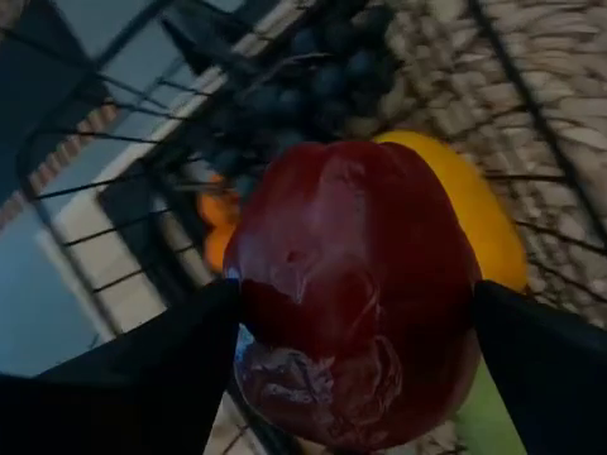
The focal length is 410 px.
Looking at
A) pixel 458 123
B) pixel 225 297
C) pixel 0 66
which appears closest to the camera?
pixel 225 297

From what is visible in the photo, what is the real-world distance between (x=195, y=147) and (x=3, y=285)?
1808 mm

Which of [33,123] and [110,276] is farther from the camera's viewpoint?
[33,123]

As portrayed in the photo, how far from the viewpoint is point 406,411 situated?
0.097 metres

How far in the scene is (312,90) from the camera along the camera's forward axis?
0.729 feet

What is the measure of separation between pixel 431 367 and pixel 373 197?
4.4 centimetres

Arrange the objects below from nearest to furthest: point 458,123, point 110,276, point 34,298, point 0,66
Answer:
1. point 458,123
2. point 110,276
3. point 0,66
4. point 34,298

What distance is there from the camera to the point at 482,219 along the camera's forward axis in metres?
0.208

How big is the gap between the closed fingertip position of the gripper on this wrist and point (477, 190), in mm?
135

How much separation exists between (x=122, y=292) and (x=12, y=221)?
153.6 centimetres

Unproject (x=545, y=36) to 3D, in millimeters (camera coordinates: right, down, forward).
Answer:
(138, -109, 225)

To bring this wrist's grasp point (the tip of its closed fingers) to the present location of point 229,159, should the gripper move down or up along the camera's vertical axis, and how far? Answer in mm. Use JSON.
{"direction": "up", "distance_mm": 59}

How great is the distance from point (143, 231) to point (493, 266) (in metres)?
0.268

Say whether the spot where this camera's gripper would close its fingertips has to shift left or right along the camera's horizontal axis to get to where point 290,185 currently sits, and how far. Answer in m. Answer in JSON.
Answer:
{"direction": "left", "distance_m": 0.019}

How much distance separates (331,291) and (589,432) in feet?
0.171

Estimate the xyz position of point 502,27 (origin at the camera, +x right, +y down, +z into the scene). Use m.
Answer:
(0.116, -0.117, 0.231)

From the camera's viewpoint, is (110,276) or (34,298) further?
(34,298)

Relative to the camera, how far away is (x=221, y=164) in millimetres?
240

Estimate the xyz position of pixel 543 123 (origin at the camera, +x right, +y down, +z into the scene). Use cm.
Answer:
(14.3, -6.2, 23.5)

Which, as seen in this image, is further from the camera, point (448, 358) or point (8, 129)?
point (8, 129)

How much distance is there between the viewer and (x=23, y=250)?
5.295ft

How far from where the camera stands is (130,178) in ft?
1.103

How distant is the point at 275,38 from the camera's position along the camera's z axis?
0.900 ft

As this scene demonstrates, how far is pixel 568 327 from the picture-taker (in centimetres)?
7.4

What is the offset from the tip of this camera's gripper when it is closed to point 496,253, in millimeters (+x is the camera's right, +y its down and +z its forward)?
(83, -7, 97)

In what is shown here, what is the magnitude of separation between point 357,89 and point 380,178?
15.2 cm

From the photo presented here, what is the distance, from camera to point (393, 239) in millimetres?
89
